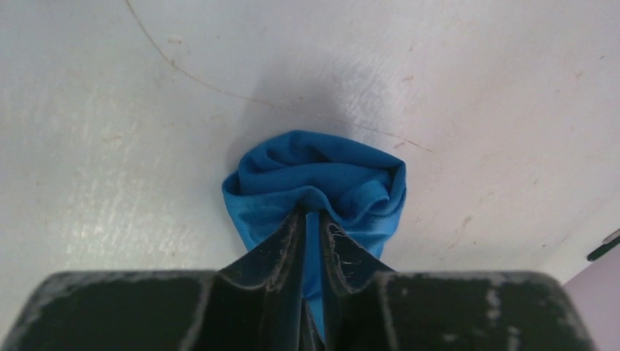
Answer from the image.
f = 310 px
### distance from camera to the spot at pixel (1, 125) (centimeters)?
9.0 centimeters

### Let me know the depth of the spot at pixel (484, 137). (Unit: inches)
7.6 inches

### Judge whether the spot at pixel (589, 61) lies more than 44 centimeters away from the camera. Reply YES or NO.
NO

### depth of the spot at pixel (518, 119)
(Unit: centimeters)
19.5 centimeters

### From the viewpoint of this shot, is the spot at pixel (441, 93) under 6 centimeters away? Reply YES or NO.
NO

